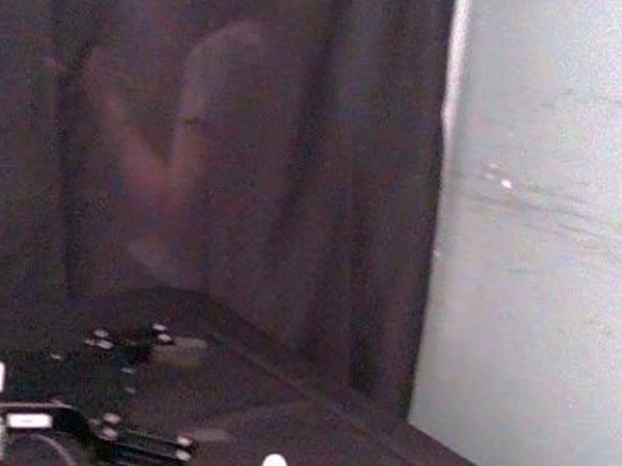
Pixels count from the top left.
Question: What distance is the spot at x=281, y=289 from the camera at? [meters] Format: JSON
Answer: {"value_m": 0.945}

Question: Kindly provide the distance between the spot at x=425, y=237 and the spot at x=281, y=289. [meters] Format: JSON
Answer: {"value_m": 0.209}

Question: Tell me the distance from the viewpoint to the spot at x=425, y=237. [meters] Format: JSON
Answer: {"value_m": 0.922}

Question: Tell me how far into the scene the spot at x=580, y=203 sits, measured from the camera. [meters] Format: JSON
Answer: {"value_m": 0.805}

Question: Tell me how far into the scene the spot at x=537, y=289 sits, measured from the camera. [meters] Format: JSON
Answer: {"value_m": 0.852}

